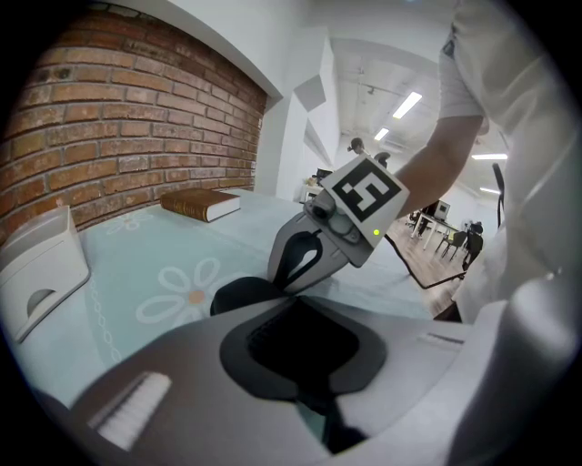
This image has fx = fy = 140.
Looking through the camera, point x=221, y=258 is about 222 millimeters away.
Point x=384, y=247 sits 389 millimeters from the camera.
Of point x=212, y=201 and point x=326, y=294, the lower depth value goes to point x=326, y=294.
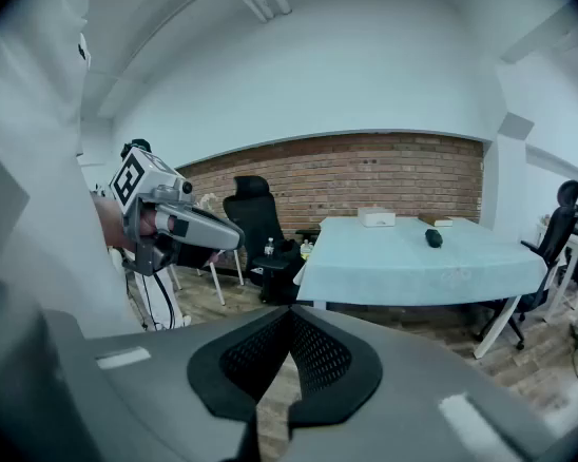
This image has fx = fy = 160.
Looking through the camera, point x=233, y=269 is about 1884 millimeters away.
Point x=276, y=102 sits 1094 millimeters from the camera.
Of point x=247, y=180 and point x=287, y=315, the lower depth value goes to point x=287, y=315.
